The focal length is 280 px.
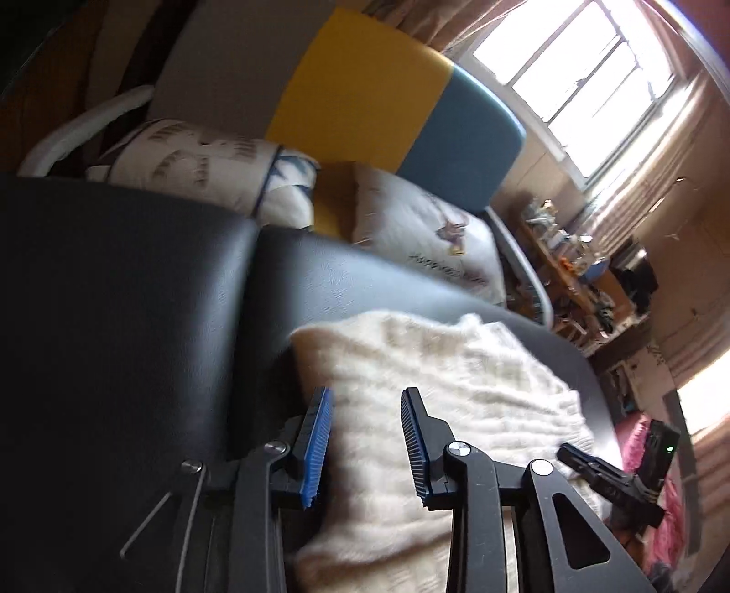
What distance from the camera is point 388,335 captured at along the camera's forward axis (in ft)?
0.699

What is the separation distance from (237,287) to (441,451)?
0.192m

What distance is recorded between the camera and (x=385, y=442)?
0.149 metres

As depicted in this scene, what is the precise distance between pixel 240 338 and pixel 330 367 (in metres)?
0.073

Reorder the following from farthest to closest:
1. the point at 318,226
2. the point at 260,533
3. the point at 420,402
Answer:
the point at 318,226 > the point at 420,402 > the point at 260,533

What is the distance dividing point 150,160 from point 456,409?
0.592m

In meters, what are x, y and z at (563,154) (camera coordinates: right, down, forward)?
(1.025, -0.845, 0.976)

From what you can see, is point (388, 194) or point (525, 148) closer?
point (388, 194)

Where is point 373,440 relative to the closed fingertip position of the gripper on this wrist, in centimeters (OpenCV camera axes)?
(0.6, 3.2, 1.5)

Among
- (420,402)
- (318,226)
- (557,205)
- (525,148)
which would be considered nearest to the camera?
(420,402)

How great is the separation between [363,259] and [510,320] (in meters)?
0.281

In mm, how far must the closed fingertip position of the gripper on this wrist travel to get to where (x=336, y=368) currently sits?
37

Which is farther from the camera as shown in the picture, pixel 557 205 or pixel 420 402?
pixel 557 205

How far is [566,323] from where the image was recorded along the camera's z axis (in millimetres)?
1124

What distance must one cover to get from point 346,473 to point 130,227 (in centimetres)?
26.0

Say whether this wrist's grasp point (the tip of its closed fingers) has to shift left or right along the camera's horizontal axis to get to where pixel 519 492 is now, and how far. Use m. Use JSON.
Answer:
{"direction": "right", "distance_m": 0.046}

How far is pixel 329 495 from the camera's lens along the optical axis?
0.125m

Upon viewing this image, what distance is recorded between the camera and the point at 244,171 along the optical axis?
42.9 centimetres

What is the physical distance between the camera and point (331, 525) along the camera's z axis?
0.112 metres

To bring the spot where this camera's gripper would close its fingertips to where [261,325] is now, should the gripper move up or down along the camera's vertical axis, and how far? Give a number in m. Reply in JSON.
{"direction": "up", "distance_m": 0.031}

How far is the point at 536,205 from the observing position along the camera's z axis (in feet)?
3.568

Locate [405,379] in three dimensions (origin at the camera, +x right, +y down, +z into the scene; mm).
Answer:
(29, 42, 194)

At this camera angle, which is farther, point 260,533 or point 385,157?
point 385,157

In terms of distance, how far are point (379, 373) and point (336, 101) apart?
0.698 meters

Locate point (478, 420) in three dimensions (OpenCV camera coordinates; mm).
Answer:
(98, 86, 214)

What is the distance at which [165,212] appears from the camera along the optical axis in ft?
0.671

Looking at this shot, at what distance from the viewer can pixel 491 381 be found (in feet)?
0.847
